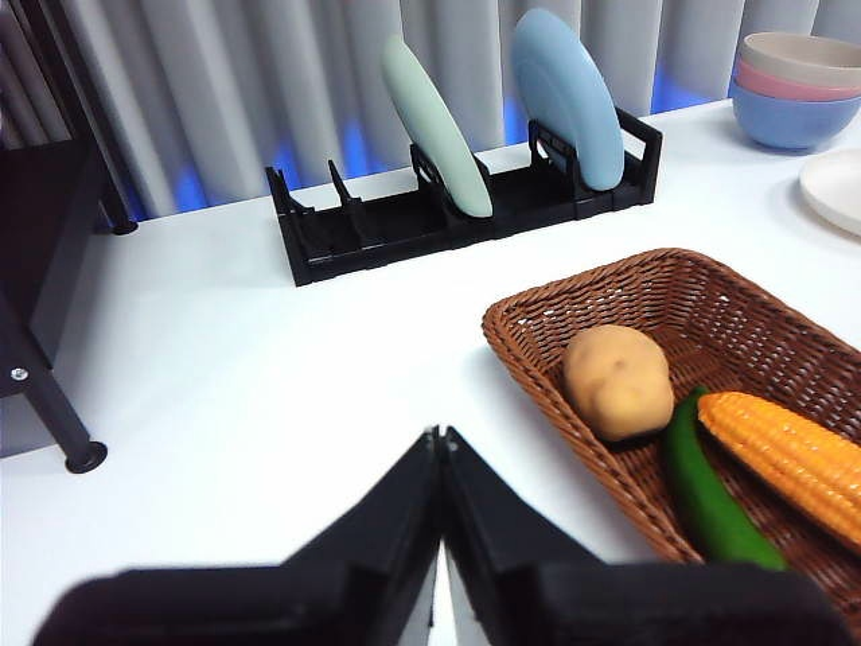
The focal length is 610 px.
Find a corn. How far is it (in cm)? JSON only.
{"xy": [805, 460], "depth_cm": 33.2}
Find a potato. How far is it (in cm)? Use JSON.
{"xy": [614, 366], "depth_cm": 37.7}
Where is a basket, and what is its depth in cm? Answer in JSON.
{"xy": [728, 337], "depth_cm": 45.7}
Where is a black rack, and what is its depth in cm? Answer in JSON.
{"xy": [354, 236], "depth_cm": 64.5}
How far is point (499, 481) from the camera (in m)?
0.103
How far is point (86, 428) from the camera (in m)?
0.476
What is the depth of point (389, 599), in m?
0.074
